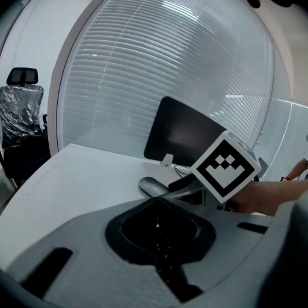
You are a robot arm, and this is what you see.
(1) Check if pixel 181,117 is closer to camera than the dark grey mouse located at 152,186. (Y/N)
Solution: N.
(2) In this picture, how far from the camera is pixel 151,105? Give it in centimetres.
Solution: 30.9 centimetres.
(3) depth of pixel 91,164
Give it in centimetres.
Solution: 24.2 centimetres.
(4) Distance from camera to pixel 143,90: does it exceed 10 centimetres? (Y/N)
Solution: Y.
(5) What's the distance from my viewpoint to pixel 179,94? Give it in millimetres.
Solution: 306 millimetres.
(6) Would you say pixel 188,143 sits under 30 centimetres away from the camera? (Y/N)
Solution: N.
